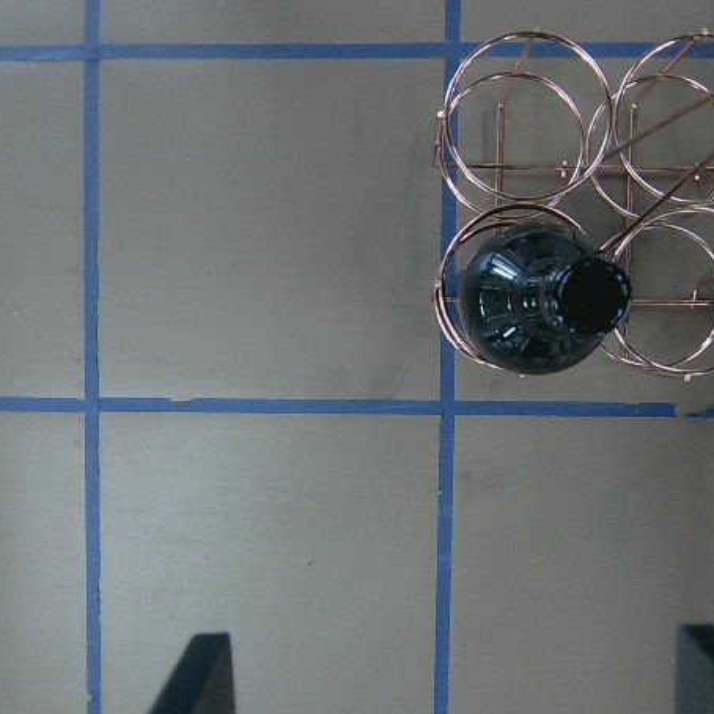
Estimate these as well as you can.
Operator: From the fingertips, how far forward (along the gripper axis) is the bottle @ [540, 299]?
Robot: Approximately 0.108 m.
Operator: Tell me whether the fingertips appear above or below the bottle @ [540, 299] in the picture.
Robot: Below.
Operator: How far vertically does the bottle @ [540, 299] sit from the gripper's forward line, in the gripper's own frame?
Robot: 0.077 m up.
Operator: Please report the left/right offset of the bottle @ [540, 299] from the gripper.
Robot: 0.040 m to the right.
